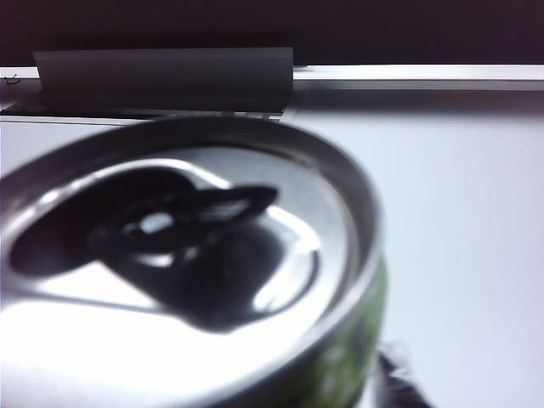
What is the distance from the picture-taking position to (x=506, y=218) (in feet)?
0.853

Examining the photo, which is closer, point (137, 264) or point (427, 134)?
point (137, 264)

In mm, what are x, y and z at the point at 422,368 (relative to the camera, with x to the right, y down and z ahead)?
(67, 76, 178)

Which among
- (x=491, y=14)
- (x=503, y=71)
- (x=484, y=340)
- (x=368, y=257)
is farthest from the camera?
(x=503, y=71)

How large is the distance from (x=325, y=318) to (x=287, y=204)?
105mm

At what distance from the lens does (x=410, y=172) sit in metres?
0.316

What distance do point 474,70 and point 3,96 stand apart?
2.094ft

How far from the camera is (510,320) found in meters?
0.195

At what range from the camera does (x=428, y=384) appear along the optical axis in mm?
172

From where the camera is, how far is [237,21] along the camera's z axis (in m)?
0.467

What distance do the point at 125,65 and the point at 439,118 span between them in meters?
0.388

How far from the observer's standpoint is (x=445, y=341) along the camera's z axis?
0.619ft

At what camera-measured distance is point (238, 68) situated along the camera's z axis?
1.540 ft

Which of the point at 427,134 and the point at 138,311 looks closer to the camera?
the point at 138,311

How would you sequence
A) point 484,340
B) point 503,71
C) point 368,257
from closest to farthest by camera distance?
point 484,340 < point 368,257 < point 503,71

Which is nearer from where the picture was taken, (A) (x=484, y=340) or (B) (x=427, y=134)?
(A) (x=484, y=340)

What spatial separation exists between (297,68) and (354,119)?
0.412ft

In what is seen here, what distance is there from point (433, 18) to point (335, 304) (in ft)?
1.168

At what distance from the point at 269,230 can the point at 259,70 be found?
0.871 feet

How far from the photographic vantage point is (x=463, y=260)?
232 mm

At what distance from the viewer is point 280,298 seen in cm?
22.2

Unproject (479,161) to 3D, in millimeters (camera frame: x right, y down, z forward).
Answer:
(169, -35, 323)

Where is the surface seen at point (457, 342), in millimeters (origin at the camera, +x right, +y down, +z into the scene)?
(87, 67, 188)
